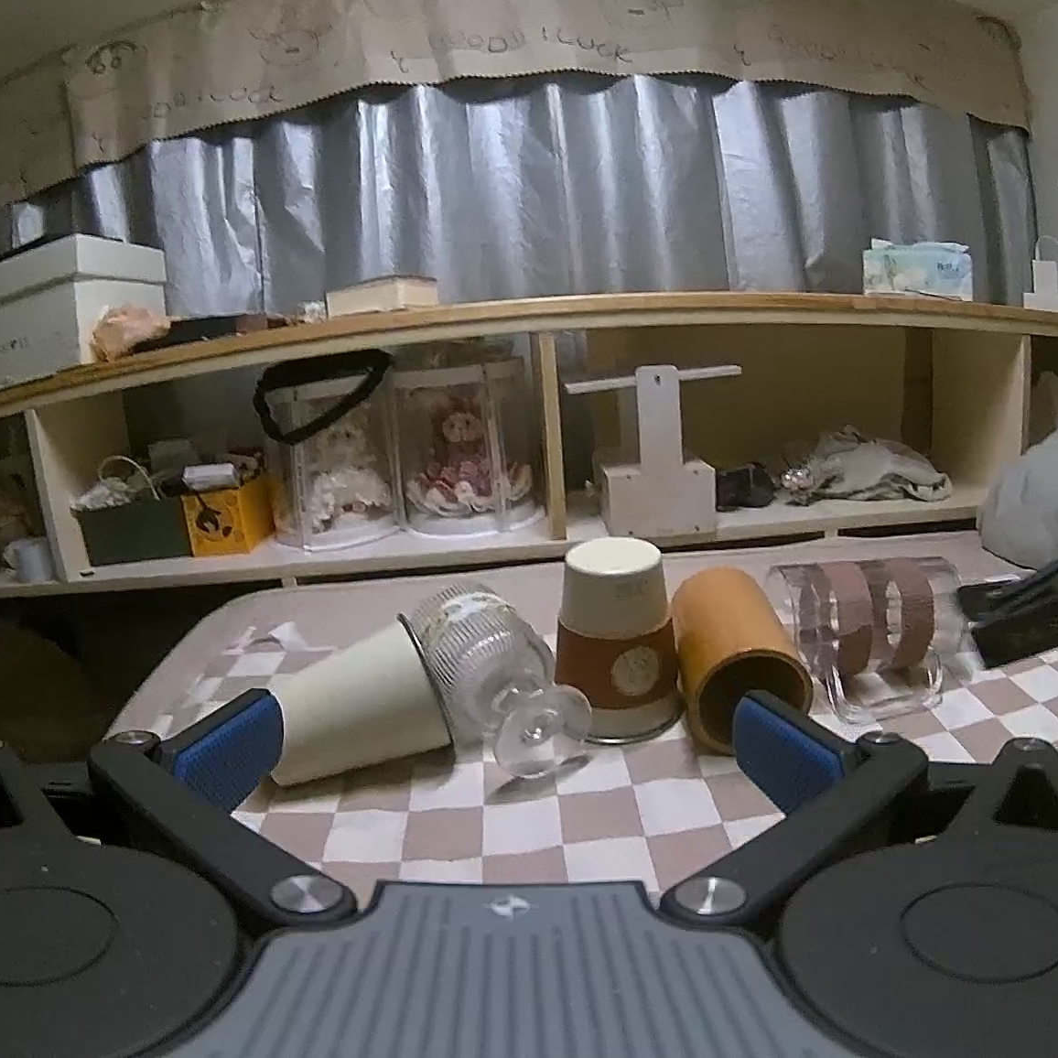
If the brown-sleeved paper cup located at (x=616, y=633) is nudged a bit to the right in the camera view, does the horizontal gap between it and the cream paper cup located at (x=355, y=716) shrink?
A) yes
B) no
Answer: B)
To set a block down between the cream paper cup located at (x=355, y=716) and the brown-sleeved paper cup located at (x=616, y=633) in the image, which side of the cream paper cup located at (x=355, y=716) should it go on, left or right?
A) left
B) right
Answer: B)
